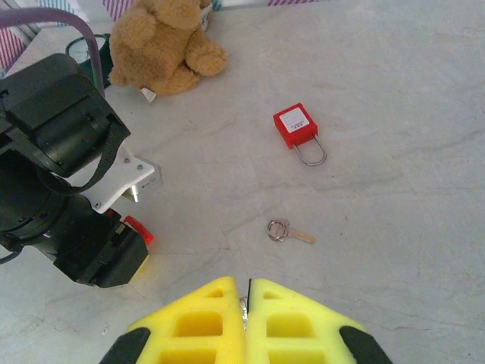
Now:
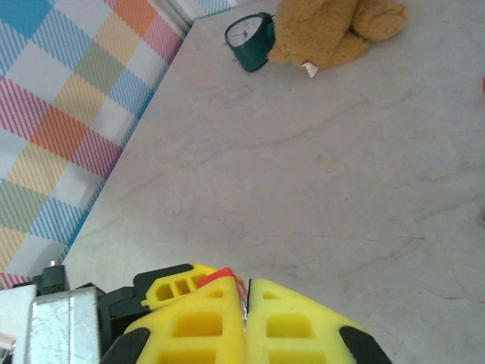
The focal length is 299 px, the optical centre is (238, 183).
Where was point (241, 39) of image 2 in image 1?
[84, 57]
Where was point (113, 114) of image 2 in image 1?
out of view
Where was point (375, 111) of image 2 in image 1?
[201, 137]
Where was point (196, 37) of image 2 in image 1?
[42, 45]
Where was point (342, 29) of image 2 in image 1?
[175, 62]
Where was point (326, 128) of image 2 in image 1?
[160, 151]
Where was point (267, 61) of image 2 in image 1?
[109, 82]
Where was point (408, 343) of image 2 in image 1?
hidden
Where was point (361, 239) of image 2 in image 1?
[181, 253]
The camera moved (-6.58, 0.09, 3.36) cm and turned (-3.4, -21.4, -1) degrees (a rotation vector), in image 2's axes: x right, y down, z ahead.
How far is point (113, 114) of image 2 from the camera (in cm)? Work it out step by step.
Same point in image 1: out of view, so can't triangulate
Depth by eye ≈ 71.7 cm
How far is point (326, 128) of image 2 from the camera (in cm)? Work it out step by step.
Same point in image 1: (160, 151)
Lens distortion: small
Corrected for the turn = (160, 151) rotated by (3.4, 21.4, 1) degrees = (274, 133)
Disparity in x = 274 − 326 = -52 px
Pixels from centre = 274 − 238 = 36 px
Depth = (focal length × move right − pixels from centre × move ahead) ÷ disparity = (299 × (-6.58) − 36 × 3.36) ÷ (-52) = (-1967.42 − 120.96) ÷ (-52) = -2088.38 ÷ (-52) = 40.2 cm
